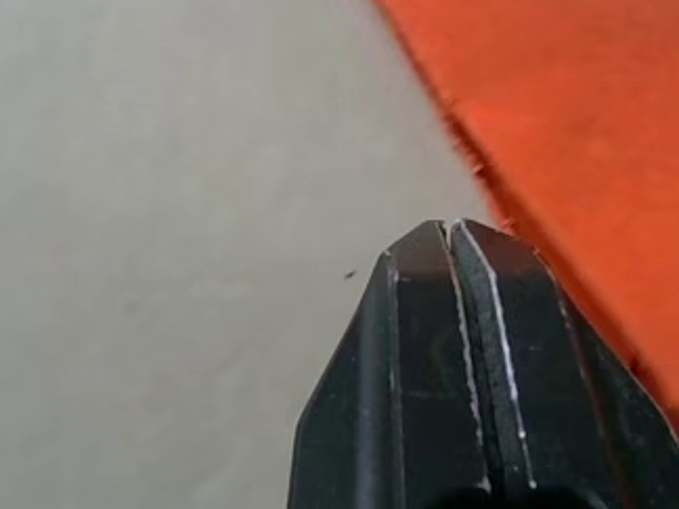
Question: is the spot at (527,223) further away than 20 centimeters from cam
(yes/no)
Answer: No

